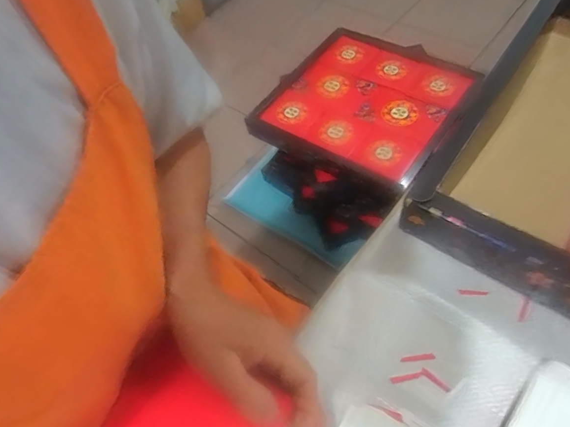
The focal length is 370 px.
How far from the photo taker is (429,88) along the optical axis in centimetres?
94.1

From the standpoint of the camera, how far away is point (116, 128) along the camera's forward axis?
18.9 centimetres

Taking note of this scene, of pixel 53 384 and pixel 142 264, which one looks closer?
pixel 53 384

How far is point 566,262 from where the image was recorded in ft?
0.879

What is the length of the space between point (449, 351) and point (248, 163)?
3.515 feet

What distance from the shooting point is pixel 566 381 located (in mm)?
256

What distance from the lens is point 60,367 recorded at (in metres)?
0.179

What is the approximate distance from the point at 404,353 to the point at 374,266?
81 mm

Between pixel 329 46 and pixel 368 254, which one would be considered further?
pixel 329 46

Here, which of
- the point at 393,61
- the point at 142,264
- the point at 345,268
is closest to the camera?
the point at 142,264

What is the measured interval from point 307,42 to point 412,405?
1.961 metres

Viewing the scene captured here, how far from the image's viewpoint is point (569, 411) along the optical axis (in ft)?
0.830

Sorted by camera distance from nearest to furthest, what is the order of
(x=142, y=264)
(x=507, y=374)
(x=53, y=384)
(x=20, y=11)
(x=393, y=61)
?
(x=20, y=11) → (x=53, y=384) → (x=142, y=264) → (x=507, y=374) → (x=393, y=61)

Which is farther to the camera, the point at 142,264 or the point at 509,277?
the point at 509,277

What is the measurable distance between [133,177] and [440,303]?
10.50 inches

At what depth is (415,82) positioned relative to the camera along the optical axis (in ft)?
3.164

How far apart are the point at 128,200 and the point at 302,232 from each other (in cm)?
93.4

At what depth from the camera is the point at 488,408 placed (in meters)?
0.277

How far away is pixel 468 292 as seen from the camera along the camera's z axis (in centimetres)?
32.2

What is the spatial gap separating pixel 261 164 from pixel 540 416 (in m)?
1.086

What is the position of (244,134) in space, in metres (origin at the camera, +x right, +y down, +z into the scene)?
(-0.143, -0.280, 1.326)

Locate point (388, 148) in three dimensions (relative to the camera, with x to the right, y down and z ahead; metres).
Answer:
(0.239, -0.150, 0.839)

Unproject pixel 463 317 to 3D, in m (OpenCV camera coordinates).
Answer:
(0.154, 0.090, 0.310)
